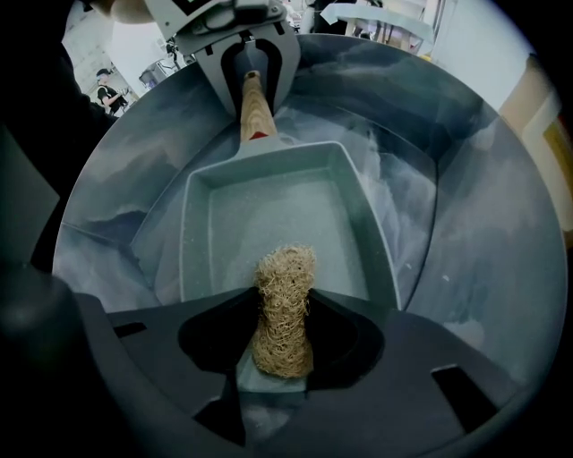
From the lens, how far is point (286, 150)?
12.1 centimetres

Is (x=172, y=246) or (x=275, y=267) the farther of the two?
(x=172, y=246)

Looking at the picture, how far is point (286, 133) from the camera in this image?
0.568 ft

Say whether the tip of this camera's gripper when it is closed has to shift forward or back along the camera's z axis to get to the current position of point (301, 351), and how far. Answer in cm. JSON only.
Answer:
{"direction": "back", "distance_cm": 3.2}

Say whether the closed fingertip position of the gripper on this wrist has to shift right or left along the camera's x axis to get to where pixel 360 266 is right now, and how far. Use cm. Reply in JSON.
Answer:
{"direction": "right", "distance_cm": 7.6}

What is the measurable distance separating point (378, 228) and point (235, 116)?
0.196 m

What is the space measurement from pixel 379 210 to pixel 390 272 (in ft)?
0.255

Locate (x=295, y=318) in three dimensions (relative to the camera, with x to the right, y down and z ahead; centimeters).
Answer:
(0.7, 6.2, 7.9)

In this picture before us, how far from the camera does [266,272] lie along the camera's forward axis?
3.67 inches

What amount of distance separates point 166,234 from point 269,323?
166mm

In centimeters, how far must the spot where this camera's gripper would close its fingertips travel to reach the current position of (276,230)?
5.4

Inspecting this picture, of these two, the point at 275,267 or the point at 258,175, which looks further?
the point at 258,175

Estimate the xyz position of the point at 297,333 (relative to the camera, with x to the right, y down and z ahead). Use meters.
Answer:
(0.009, 0.072, 0.076)

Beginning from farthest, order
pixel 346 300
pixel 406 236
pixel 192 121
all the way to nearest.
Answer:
pixel 192 121
pixel 406 236
pixel 346 300

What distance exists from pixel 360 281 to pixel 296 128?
213 mm

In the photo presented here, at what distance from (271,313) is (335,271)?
0.215 feet

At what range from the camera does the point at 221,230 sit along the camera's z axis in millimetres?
135

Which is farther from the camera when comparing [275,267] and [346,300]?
[275,267]

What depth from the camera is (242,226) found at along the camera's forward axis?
0.440 feet

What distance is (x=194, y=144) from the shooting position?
167 millimetres

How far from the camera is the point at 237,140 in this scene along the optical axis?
0.177m

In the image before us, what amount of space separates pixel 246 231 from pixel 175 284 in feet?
0.354

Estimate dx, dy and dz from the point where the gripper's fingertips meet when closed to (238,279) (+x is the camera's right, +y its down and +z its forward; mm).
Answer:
(-36, -2, 12)

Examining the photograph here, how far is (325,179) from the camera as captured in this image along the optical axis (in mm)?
143

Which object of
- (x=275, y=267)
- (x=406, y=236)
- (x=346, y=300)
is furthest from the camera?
(x=406, y=236)

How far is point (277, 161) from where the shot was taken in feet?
0.433

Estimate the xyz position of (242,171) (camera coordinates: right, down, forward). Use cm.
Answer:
(-4.5, -5.8, 13.5)
